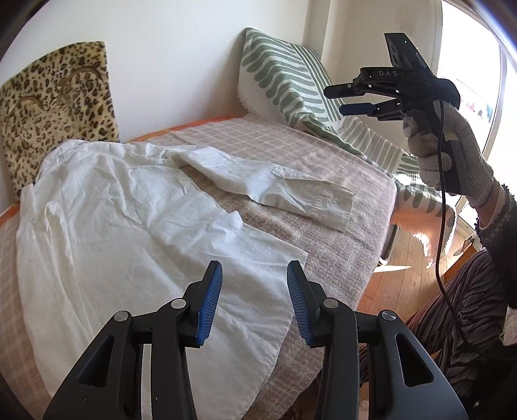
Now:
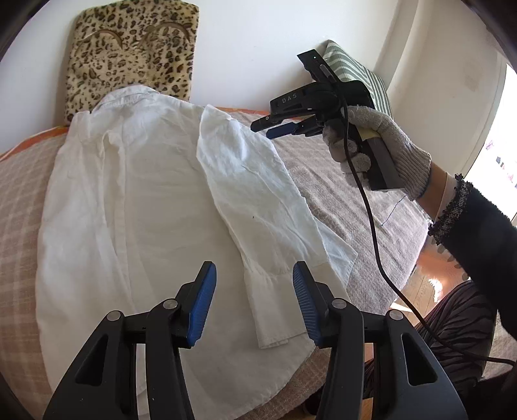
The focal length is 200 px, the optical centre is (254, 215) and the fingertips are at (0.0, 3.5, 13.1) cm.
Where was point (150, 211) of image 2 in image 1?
[96, 274]
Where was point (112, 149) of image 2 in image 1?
[55, 221]
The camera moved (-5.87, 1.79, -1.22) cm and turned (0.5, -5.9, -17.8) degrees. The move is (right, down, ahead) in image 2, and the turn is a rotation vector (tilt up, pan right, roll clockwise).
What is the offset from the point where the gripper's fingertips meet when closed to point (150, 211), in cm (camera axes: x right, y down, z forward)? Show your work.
Same point in image 1: (96, 274)
Lens distortion: too large to triangulate
Estimated depth: about 19.4 cm
Right of the camera: about -11.2 cm
Down from the camera: about -0.4 cm
From the fingertips = (right, down, depth) - fingertips = (-11.2, -0.4, 19.4) - (0.0, 3.5, 13.1) = (-11.2, -3.9, 6.3) cm
Between the fingers? no
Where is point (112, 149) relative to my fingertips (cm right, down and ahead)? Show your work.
Same point in image 1: (55, 221)
Lens distortion: too large to triangulate
Estimated depth: about 23.1 cm
Right of the camera: about -21.1 cm
Down from the camera: about -9.8 cm
From the fingertips = (right, down, depth) - fingertips = (-21.1, -9.8, 23.1) - (0.0, 3.5, 13.1) = (-21.1, -13.3, 10.0) cm
Between the fingers? no
